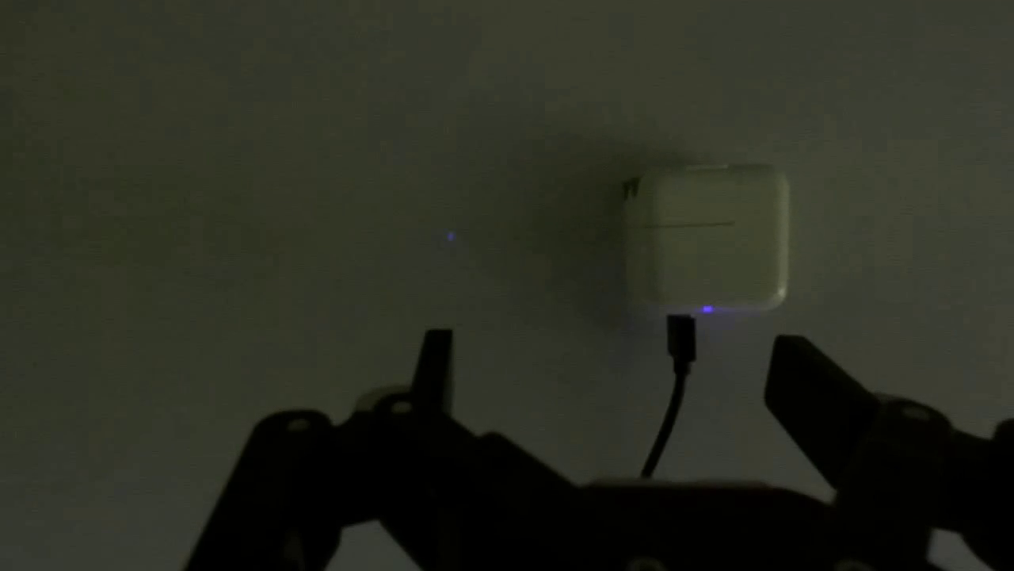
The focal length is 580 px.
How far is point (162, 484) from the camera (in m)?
0.215
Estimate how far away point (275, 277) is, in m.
0.211
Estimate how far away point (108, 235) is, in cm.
20.8
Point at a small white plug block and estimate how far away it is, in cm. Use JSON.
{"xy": [714, 236], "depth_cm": 17.5}
